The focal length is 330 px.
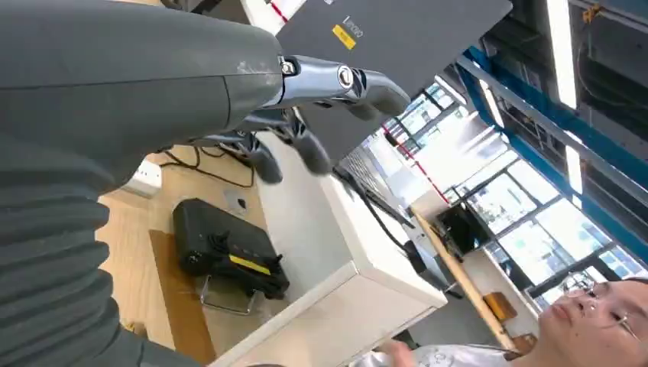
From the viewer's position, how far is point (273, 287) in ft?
1.64
